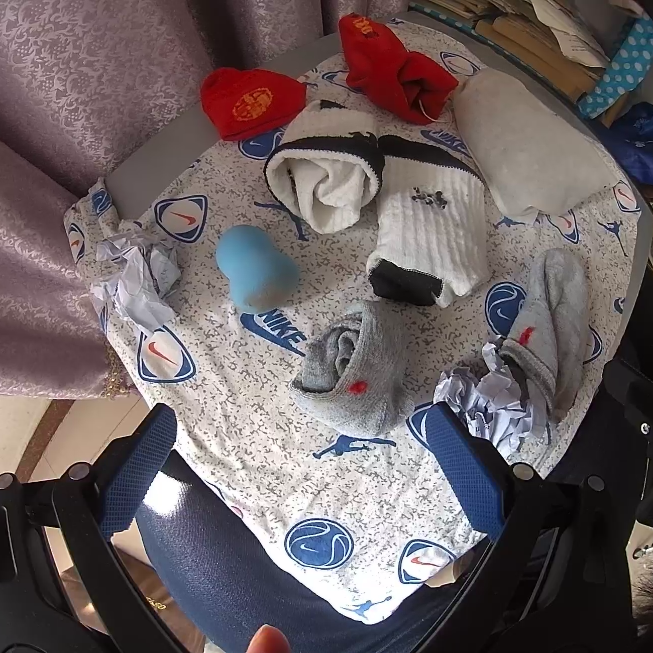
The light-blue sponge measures 0.03 meters across.
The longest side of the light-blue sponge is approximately 0.05 meters.
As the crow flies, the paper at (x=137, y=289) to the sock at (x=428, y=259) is 0.16 meters.
